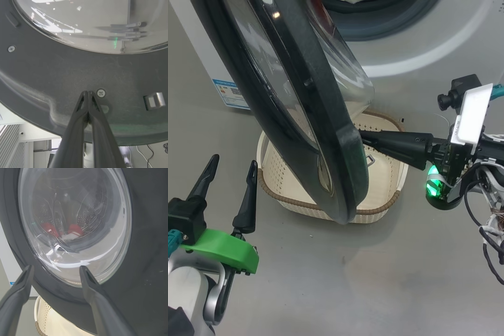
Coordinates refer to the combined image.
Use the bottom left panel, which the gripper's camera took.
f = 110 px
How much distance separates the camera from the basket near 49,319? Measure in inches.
around 18.6 inches
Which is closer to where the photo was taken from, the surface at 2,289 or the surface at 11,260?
the surface at 11,260
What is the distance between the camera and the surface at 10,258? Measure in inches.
around 15.5 inches
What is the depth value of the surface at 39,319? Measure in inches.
around 14.6 inches
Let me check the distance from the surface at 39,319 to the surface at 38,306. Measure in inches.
around 1.7 inches
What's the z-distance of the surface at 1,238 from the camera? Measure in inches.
around 13.6 inches
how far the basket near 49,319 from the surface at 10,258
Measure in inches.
around 12.2 inches
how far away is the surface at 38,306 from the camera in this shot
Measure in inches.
around 15.5 inches
